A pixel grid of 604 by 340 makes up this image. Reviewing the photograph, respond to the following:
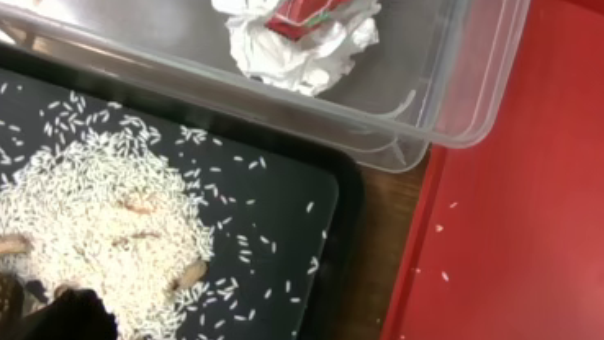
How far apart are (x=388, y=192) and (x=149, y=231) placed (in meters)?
0.153

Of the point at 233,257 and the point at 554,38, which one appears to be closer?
the point at 233,257

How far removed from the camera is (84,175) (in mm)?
342

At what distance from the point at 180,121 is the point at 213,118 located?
0.023 metres

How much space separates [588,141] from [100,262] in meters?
0.339

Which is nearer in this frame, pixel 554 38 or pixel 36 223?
pixel 36 223

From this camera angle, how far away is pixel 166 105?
1.111 feet

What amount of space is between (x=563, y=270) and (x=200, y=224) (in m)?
0.251

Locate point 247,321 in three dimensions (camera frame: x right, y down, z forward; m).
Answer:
(-0.032, 0.093, 0.344)

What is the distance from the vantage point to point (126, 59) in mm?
345

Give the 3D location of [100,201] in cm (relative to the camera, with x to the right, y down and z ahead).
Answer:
(-12.1, 1.9, 34.1)

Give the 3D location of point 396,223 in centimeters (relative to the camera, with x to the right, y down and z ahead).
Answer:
(6.4, 3.6, 35.6)

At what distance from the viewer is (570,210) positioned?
1.195ft

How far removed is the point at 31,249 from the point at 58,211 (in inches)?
1.00

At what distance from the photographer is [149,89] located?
0.341 meters

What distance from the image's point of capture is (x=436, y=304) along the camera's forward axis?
1.160 feet

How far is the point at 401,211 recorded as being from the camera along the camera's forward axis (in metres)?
0.357

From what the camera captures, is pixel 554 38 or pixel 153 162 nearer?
pixel 153 162

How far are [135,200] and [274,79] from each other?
0.375 ft

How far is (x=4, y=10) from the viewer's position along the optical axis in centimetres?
24.9

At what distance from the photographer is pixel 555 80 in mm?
368
